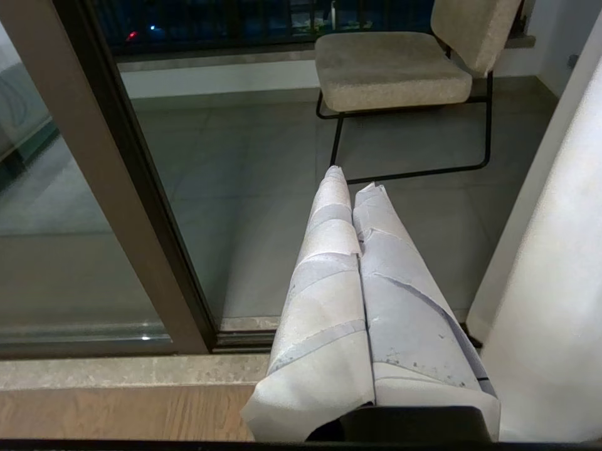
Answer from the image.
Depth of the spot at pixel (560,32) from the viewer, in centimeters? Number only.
194.8
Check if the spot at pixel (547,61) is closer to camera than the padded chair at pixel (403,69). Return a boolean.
False
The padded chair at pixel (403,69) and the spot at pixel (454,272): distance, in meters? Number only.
0.770
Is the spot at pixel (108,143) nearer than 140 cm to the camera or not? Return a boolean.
True
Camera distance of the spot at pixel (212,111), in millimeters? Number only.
2186
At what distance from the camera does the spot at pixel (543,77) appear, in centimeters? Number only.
210.1
